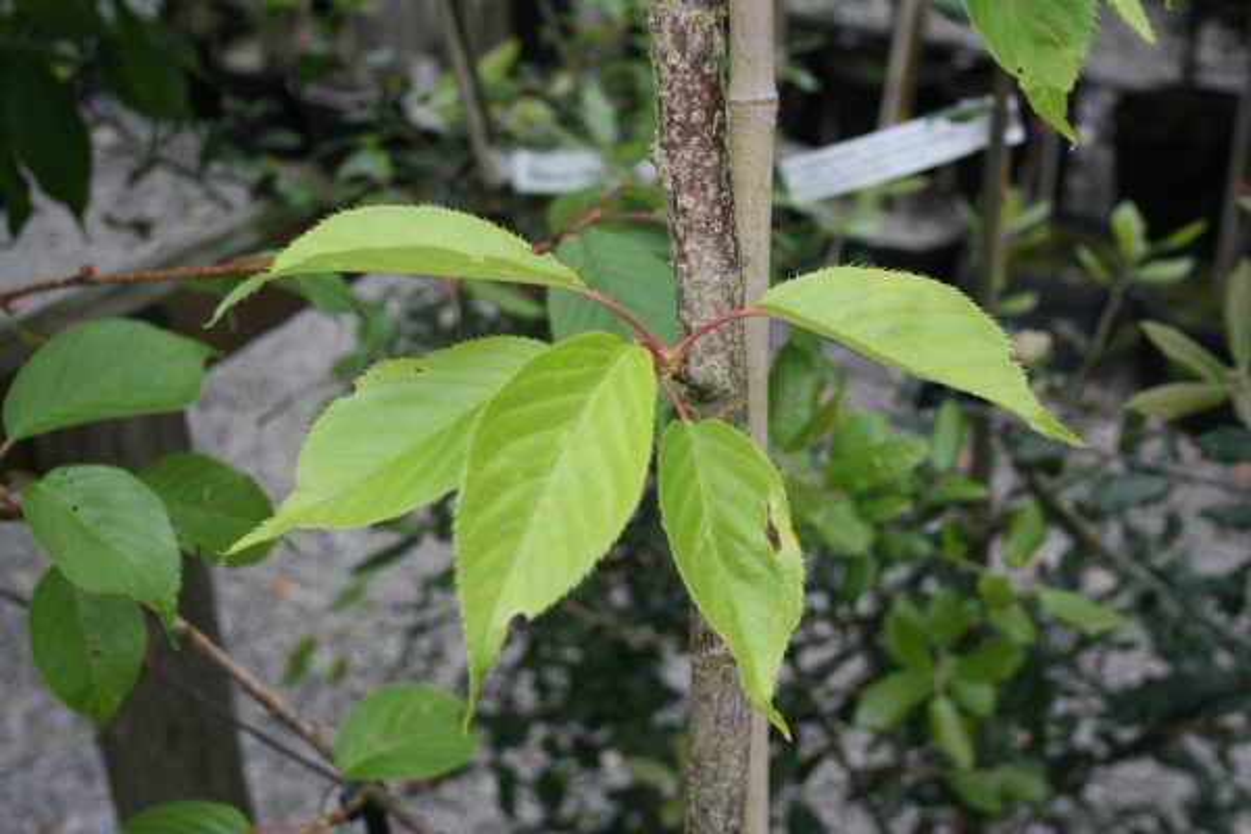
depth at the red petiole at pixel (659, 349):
47.8 centimetres.
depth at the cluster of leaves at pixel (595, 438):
43.8 centimetres.
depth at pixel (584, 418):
44.1 centimetres.
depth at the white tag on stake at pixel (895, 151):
97.5 centimetres.
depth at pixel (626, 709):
129.4 centimetres.
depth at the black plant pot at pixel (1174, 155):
321.7 centimetres.
